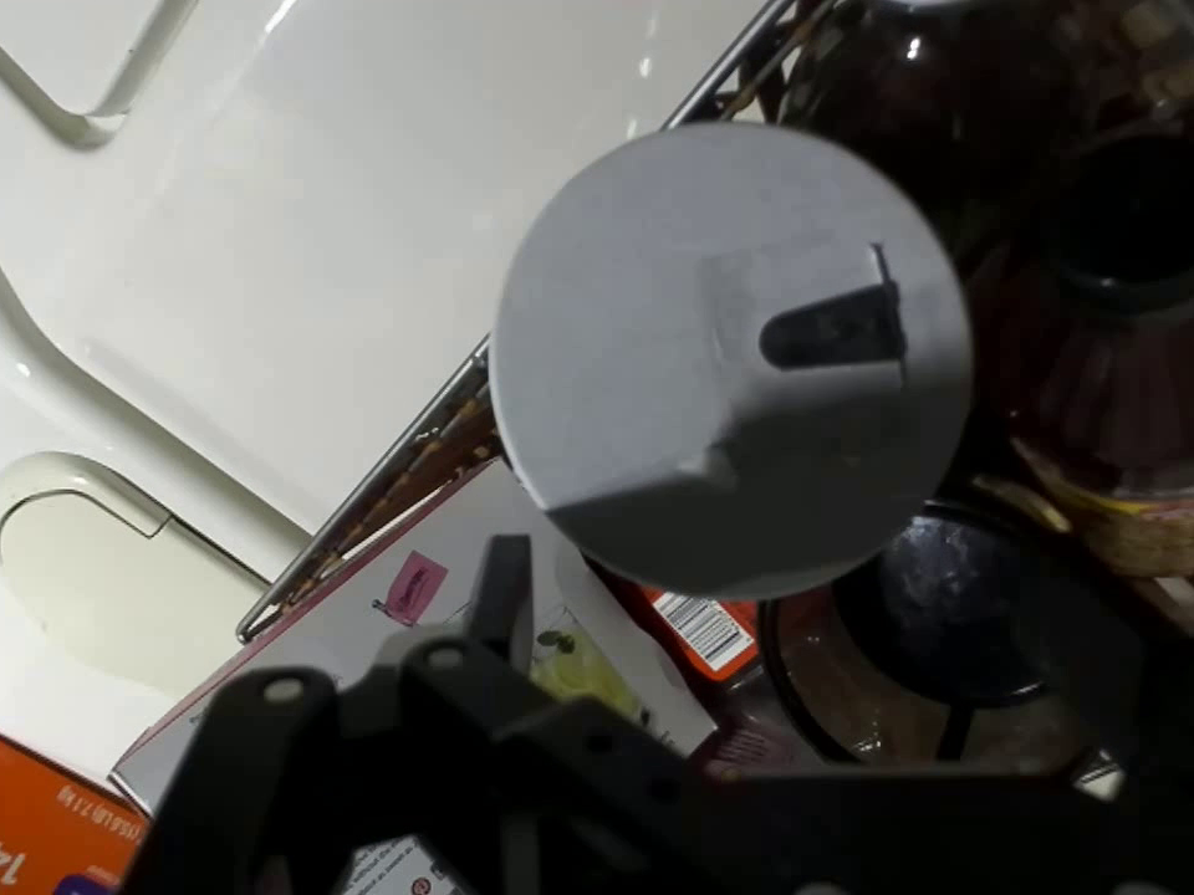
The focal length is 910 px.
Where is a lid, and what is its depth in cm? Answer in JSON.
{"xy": [731, 346], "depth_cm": 15.8}
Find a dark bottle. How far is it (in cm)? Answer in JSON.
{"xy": [935, 82], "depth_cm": 17.4}
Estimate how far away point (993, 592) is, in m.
0.248
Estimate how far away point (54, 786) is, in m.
0.588
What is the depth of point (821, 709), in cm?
26.3
